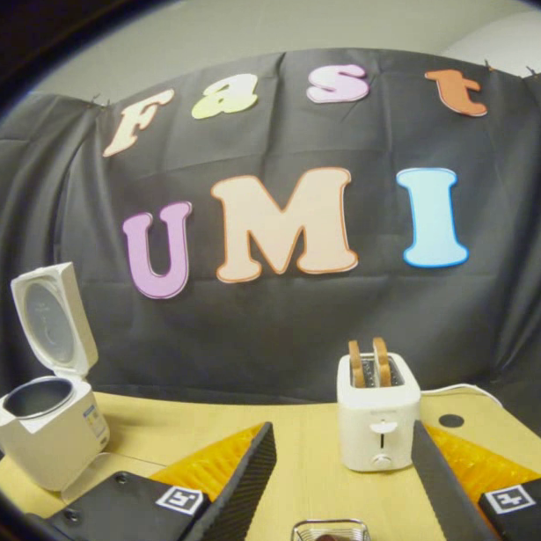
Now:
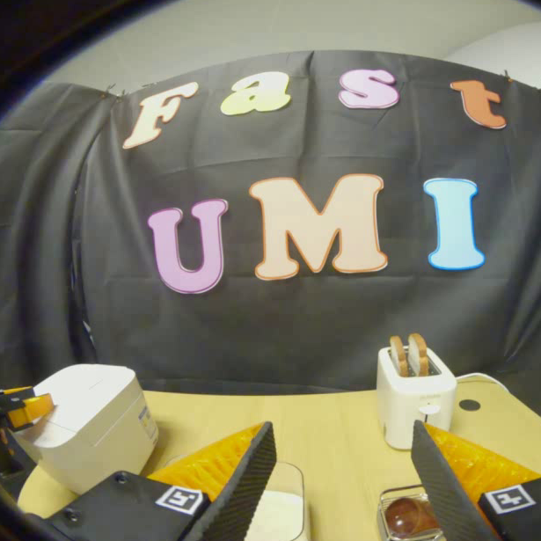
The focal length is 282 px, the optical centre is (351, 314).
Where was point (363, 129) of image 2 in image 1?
[330, 123]
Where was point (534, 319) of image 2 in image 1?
[530, 322]
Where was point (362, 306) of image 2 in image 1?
[332, 310]
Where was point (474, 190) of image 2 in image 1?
[453, 179]
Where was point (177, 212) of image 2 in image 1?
[147, 216]
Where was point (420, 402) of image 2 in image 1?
[371, 418]
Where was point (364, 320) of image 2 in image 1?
[337, 325]
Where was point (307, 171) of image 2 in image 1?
[271, 168]
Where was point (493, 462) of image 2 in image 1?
on the gripper
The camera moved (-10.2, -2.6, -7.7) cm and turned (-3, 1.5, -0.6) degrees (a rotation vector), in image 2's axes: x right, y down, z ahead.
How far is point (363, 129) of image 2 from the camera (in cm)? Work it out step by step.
Same point in image 1: (330, 123)
Lens distortion: too large to triangulate
Estimated depth ≈ 66.5 cm
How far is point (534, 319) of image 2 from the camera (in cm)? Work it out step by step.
Same point in image 1: (530, 322)
Lens distortion: too large to triangulate
Estimated depth ≈ 78.5 cm
